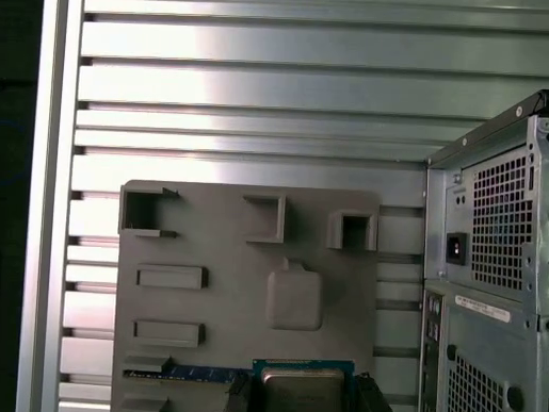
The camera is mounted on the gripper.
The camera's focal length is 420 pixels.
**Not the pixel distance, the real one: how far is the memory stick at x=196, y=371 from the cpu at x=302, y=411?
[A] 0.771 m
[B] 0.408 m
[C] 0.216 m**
C

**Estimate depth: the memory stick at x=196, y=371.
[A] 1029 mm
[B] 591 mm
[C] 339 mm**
C

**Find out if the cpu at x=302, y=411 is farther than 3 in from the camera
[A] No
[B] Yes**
B

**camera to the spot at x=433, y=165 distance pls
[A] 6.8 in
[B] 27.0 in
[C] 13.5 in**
C

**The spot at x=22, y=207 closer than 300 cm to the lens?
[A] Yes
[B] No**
A

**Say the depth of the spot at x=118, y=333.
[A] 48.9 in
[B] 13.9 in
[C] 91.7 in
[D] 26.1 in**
B

